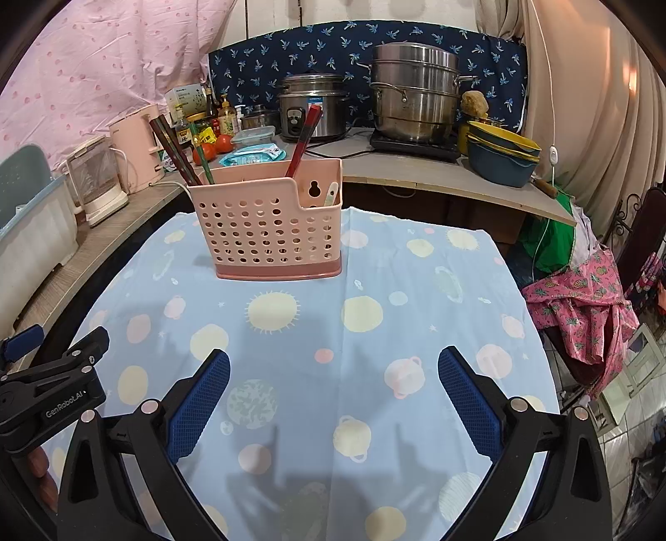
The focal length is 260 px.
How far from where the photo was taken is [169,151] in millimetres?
226

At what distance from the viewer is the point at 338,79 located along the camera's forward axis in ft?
2.318

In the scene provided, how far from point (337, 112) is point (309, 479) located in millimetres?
971

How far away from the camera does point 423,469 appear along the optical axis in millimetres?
171

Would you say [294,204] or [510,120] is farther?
[510,120]

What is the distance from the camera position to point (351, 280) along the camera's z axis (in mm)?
348

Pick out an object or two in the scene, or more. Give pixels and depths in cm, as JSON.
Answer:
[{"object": "rice cooker", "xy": [333, 116], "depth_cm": 77.8}, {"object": "blue planet-print tablecloth", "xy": [375, 312], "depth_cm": 30.6}, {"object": "green-tipped stick", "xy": [202, 160], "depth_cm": 28.8}, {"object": "pink perforated utensil holder", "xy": [267, 227], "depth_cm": 29.6}, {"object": "steel steamer pot", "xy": [416, 96], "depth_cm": 56.4}, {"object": "white spoon handle", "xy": [332, 194], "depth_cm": 33.0}]

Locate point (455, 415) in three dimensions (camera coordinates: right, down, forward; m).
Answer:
(0.117, 0.132, 0.206)

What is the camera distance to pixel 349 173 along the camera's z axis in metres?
0.585

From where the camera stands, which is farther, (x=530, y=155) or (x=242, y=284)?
(x=530, y=155)

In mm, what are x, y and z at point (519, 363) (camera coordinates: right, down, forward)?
(220, 101, 238)

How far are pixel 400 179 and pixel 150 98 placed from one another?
104.0 centimetres

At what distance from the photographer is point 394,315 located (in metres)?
0.302

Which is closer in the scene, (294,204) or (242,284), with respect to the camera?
(294,204)

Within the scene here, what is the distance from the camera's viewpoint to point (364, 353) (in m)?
0.265

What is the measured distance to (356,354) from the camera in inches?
10.41

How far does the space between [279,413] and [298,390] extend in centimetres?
3.1

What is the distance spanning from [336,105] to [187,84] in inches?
30.84
